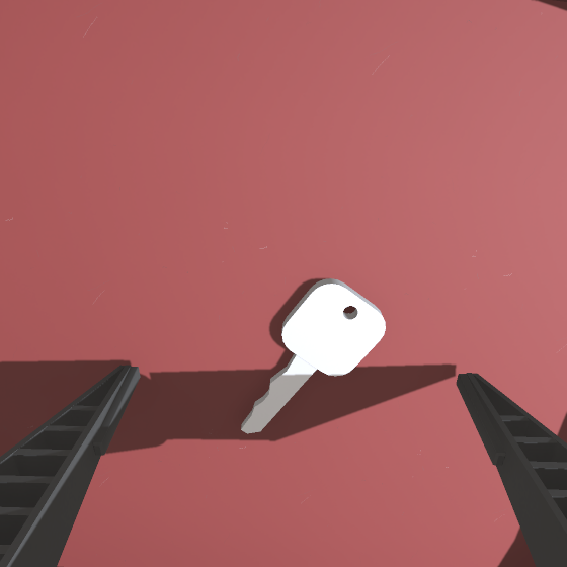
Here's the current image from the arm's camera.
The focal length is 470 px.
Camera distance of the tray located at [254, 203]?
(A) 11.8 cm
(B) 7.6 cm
(A)
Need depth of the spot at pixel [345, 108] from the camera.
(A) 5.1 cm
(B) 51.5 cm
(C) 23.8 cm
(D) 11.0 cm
(D)
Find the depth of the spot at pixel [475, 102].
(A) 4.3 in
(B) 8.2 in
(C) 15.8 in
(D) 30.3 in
(A)
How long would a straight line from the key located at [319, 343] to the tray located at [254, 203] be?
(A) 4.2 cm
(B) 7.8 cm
(A)
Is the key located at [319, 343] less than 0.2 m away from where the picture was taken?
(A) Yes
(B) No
(A)
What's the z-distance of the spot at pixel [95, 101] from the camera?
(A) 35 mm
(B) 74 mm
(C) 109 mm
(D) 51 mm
(C)
